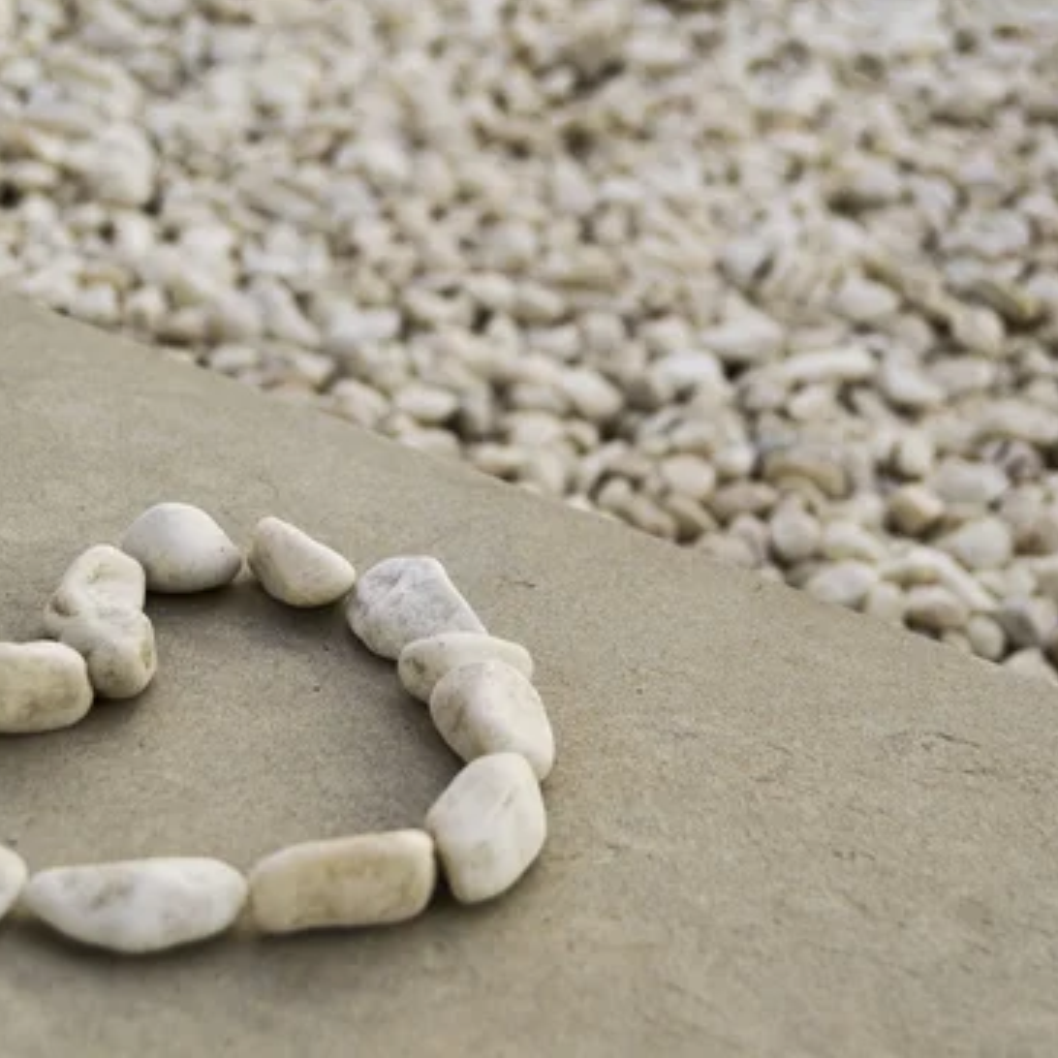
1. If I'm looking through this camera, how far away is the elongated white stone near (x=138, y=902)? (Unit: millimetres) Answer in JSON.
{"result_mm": 496}
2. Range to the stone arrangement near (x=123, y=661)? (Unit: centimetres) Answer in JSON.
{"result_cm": 55.5}
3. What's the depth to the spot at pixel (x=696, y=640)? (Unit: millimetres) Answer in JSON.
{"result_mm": 610}
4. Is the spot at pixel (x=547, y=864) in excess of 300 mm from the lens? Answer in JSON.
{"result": true}
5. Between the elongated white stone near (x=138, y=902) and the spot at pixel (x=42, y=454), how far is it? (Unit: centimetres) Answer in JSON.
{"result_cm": 17.6}
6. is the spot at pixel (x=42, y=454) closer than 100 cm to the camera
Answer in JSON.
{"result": true}
